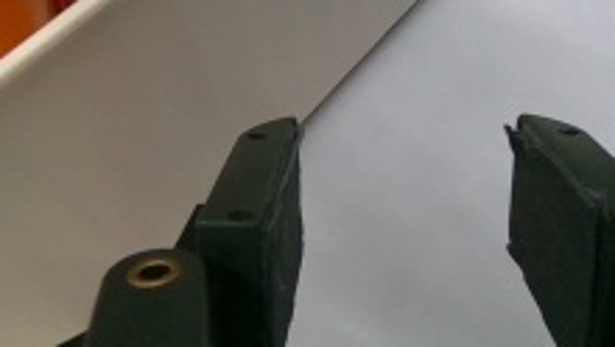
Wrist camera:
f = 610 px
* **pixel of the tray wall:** column 185, row 26
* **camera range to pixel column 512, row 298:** 154 millimetres.
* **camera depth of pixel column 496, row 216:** 166 millimetres.
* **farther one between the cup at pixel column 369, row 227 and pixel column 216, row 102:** No cup in view.
